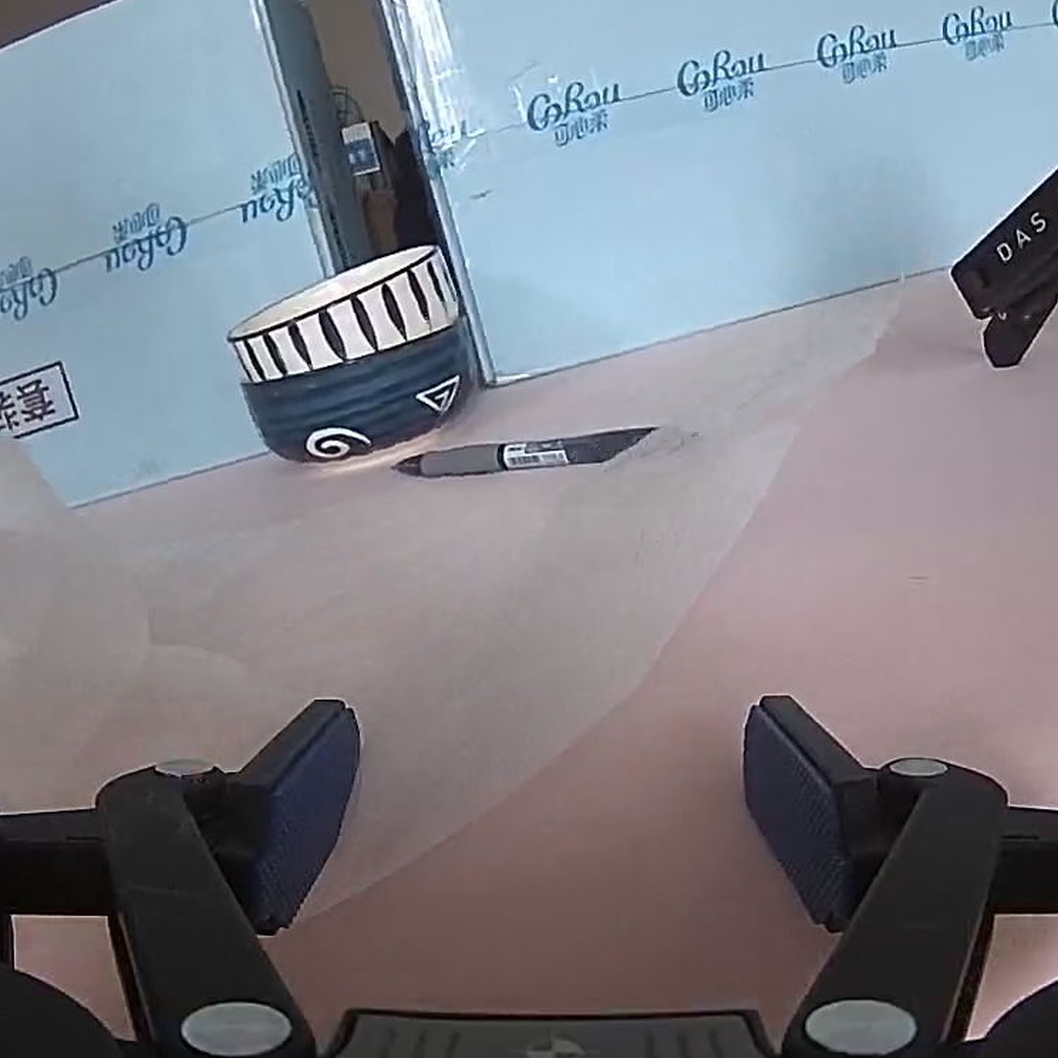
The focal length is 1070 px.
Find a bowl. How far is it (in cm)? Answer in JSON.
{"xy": [351, 367], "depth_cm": 47.1}
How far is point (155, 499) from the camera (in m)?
0.56
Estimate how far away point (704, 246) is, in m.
0.60
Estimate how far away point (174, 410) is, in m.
0.60
